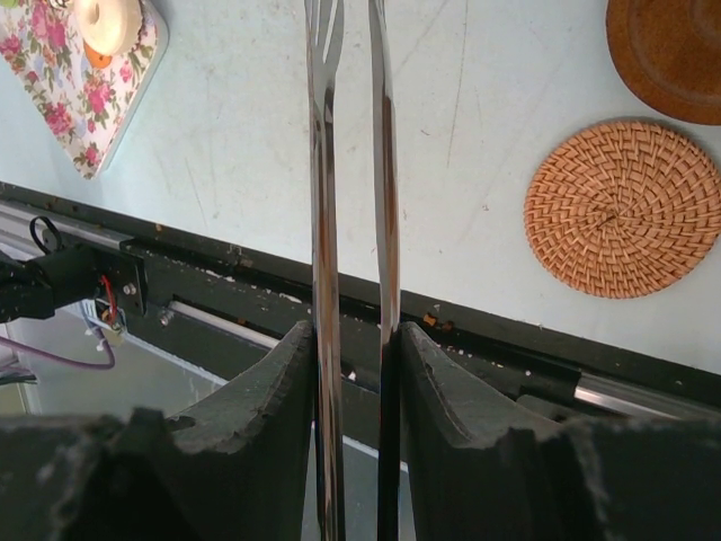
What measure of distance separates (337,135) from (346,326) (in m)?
0.152

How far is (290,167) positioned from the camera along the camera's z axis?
38.6 centimetres

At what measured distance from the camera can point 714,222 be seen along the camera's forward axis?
246mm

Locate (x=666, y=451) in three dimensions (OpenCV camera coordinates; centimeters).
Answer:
(2.1, 1.2, 3.3)

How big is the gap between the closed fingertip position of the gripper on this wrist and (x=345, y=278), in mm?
242

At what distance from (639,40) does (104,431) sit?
0.939 ft

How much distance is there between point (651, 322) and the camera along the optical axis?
0.917ft

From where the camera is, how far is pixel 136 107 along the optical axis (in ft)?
1.515

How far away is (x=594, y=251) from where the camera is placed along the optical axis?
280 mm

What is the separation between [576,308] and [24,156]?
661mm

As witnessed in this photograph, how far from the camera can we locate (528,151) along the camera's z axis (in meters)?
0.288

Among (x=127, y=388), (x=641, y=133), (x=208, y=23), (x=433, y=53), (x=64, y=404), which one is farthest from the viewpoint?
(x=64, y=404)

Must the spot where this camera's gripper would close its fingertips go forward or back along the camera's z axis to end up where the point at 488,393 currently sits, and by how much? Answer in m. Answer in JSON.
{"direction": "back", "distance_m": 0.060}

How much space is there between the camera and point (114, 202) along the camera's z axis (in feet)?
1.737

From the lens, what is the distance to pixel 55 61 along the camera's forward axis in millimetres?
504

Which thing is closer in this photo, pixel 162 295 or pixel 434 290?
pixel 434 290

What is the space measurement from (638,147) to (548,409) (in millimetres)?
171

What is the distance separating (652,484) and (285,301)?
408 millimetres

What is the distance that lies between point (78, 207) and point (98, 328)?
158mm

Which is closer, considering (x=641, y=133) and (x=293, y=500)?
(x=293, y=500)

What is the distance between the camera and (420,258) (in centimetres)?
34.8

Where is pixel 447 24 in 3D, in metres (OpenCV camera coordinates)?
(0.052, -0.148, 0.290)

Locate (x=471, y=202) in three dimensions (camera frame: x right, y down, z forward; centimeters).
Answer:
(7.2, -4.4, 31.6)

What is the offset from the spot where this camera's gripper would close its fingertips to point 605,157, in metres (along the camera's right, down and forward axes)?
(0.135, -0.080, 0.114)

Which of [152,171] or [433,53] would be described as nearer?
[433,53]

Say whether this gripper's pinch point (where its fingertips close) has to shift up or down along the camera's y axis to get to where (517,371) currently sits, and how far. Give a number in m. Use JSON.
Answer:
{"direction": "down", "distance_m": 0.050}

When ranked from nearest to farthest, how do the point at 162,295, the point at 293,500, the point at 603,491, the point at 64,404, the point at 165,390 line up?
the point at 603,491 → the point at 293,500 → the point at 162,295 → the point at 165,390 → the point at 64,404
